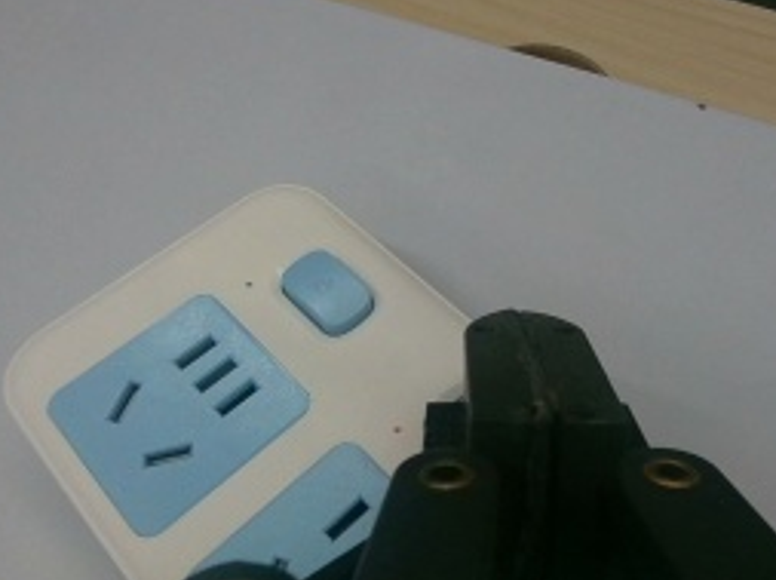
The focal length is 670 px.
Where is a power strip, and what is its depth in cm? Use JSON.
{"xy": [219, 394], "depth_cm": 11.5}
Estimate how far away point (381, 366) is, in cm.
11.8
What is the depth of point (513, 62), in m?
0.211
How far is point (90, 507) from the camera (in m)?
0.105
